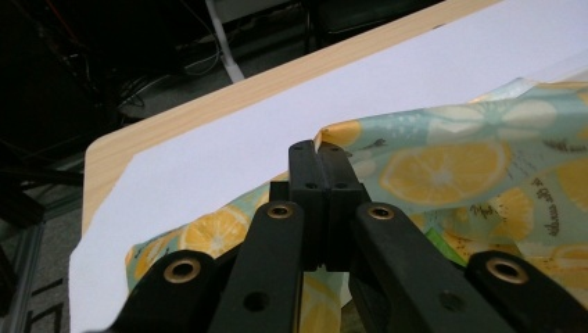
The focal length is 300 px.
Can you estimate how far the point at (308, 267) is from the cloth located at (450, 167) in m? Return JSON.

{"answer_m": 0.073}

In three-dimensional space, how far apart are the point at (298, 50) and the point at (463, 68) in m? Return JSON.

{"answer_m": 1.455}

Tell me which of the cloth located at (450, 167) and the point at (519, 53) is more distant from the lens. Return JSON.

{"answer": "point at (519, 53)"}

